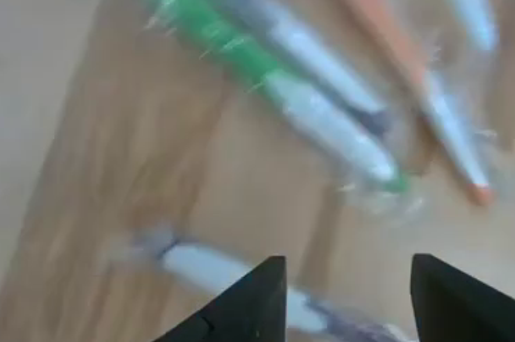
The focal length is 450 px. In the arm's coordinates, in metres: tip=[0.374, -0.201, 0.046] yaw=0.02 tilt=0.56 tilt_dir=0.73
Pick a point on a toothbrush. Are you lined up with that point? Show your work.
Toothbrush: at (315, 117)
Going straight down, the gripper lands at: (276, 248)
Gap right in the image ~ 0.013 m
Gap up in the image ~ 0.046 m
Image right, in the arm's axes = (cos(yaw), sin(yaw)) = (cos(0.02), sin(0.02)) = (1.000, 0.020)
Image up, in the arm's axes = (-sin(yaw), cos(yaw)) = (-0.020, 1.000)
Move = gap right * image right + gap up * image up = 0.013 * (1.000, 0.020) + 0.046 * (-0.020, 1.000) = (0.012, 0.046) m
Goal = tip + move = (0.374, -0.201) + (0.012, 0.046) = (0.386, -0.155) m
Length of the move = sqrt(0.012**2 + 0.046**2) = 0.048 m
Lined up (within 0.02 m)? 0.048 >= 0.02, so no
